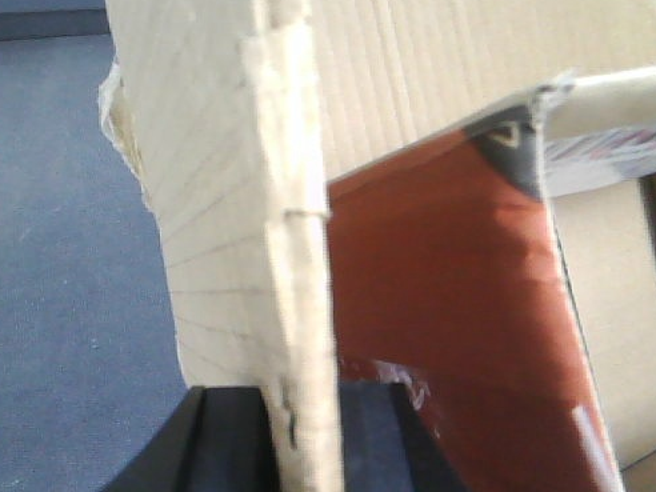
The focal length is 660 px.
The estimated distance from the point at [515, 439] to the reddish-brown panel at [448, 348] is two centimetres.
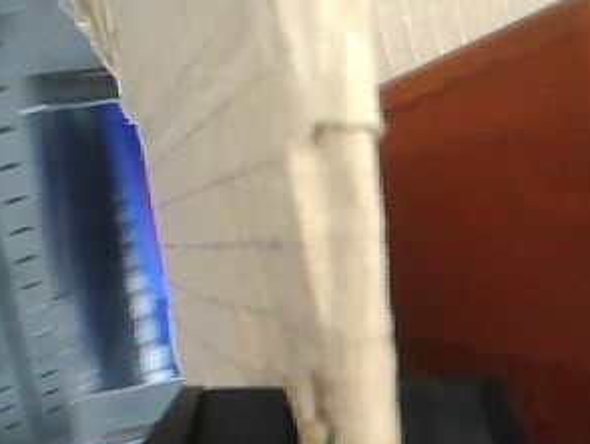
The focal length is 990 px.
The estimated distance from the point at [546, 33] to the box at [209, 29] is five centimetres.
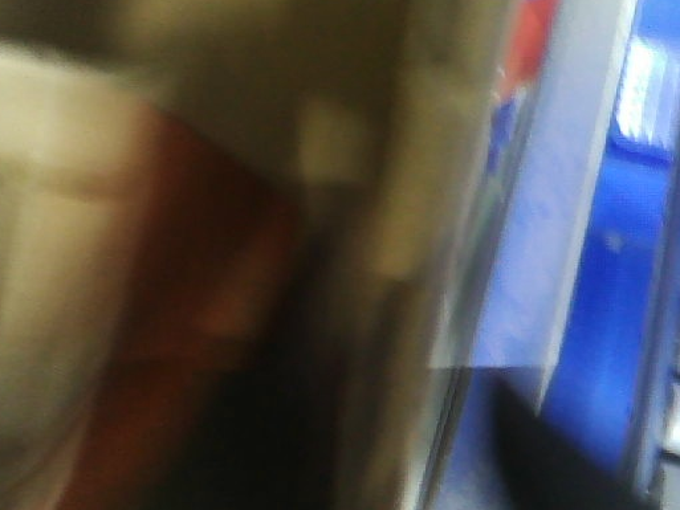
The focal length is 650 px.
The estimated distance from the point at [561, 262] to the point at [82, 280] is nineteen centimetres.
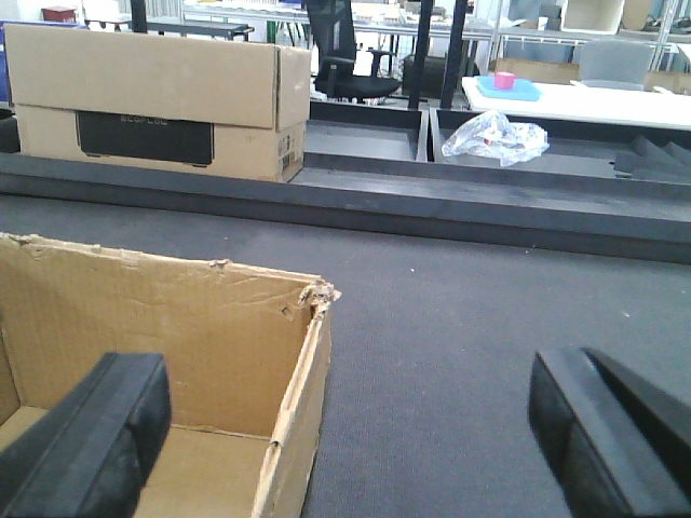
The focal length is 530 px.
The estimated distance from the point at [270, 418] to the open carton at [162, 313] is fourteen centimetres.
